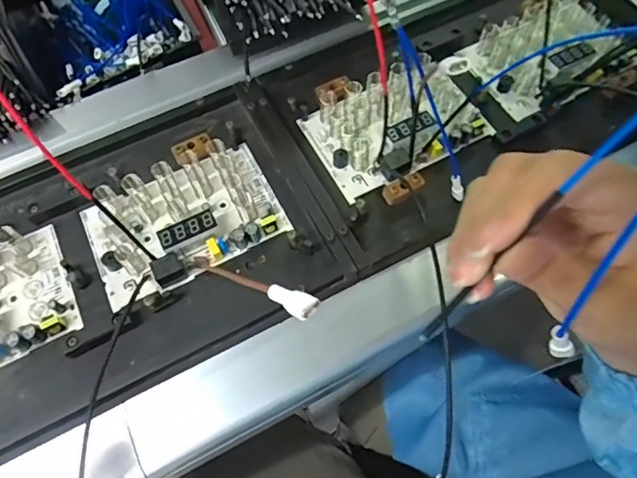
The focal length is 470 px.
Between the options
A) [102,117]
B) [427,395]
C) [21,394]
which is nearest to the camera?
[21,394]

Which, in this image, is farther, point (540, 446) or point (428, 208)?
point (540, 446)

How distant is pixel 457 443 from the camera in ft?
1.45

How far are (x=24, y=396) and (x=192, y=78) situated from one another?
273 millimetres

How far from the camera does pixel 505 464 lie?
0.42 m

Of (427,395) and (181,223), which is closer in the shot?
(181,223)

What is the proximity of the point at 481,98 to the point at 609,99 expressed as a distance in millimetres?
91

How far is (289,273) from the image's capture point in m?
0.33

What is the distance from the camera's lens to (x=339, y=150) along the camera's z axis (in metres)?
0.36

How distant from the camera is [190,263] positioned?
0.33 m

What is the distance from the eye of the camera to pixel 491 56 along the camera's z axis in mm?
408

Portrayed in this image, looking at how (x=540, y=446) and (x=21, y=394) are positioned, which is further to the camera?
(x=540, y=446)

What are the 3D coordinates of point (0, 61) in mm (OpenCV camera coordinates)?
(-265, -148, 391)

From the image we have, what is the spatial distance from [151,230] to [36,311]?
0.09m

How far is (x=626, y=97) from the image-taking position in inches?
13.31

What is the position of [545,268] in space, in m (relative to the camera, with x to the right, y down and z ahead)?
(0.078, 0.010, 0.162)

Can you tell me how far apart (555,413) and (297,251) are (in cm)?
28.3

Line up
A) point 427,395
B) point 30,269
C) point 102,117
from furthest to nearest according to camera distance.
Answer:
point 427,395, point 102,117, point 30,269

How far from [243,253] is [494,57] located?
0.900ft

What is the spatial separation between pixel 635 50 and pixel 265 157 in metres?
0.33

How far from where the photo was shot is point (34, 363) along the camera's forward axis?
0.31m

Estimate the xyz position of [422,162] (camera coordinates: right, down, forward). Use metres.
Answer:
(0.081, -0.060, 0.365)

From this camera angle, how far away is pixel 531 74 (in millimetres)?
387
